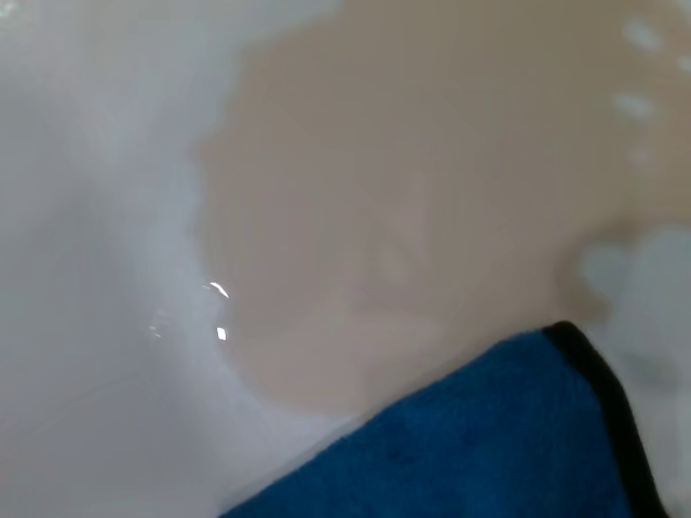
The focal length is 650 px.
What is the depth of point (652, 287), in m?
0.197
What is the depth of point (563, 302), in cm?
19.7
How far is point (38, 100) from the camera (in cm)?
20.3
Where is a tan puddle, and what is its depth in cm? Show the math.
Position in the image: (416, 164)
Edge pixels: (207, 206), (634, 206)
Apparent span = 634 - 207 = 427 px
True span ≈ 12.9 cm
Depth = focal length · true span / apparent span = 650 · 12.9 / 427 = 19.6 cm
